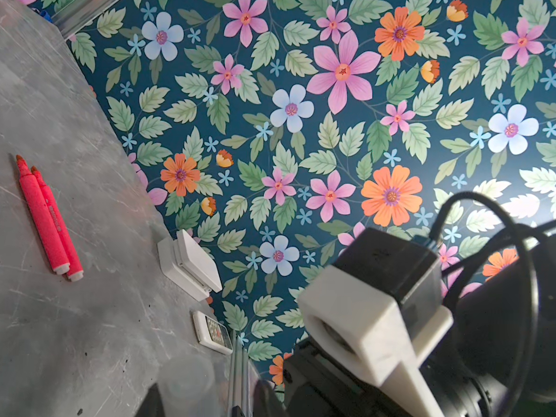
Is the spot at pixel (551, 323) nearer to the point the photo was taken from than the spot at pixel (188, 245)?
Yes

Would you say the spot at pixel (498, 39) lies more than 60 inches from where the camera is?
No

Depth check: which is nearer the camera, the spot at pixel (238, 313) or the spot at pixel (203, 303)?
The spot at pixel (203, 303)

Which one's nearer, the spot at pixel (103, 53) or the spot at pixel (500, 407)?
The spot at pixel (500, 407)

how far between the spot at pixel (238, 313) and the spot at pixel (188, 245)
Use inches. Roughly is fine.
11 inches

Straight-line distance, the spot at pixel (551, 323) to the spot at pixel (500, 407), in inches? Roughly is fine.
2 inches

